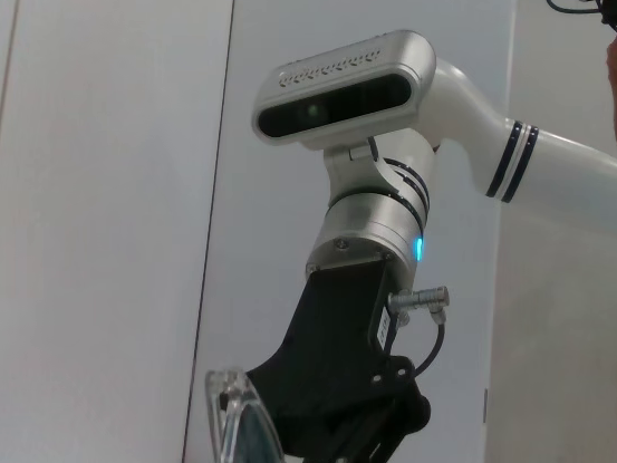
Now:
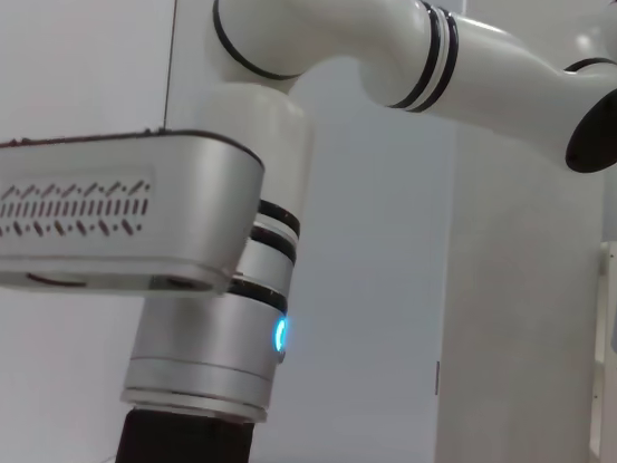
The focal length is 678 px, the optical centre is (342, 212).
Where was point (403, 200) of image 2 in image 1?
[451, 226]
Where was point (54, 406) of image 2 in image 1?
[111, 423]
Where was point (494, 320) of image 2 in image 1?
[543, 347]
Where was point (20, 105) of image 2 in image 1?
[88, 134]
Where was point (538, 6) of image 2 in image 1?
[587, 30]
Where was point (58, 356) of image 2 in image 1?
[116, 374]
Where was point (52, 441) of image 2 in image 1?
[109, 457]
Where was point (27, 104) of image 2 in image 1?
[94, 133]
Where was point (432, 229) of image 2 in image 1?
[480, 255]
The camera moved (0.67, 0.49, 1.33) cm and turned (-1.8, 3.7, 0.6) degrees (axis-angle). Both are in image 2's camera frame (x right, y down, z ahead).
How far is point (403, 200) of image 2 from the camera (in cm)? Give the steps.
In image 1: (451, 226)
Lens distortion: small
Without the rotation = (451, 226) rotated by (1.8, -3.7, -0.6) degrees = (406, 204)
Disparity in y = 204 - 200 = 4 px, too small to triangulate
Estimated depth ~ 90.4 cm
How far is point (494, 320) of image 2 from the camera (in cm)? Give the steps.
In image 1: (543, 347)
Lens distortion: small
Without the rotation = (543, 347) rotated by (1.8, -3.7, -0.6) degrees = (496, 321)
Disparity in x = 496 - 494 = 2 px, too small to triangulate
Estimated depth ~ 186.9 cm
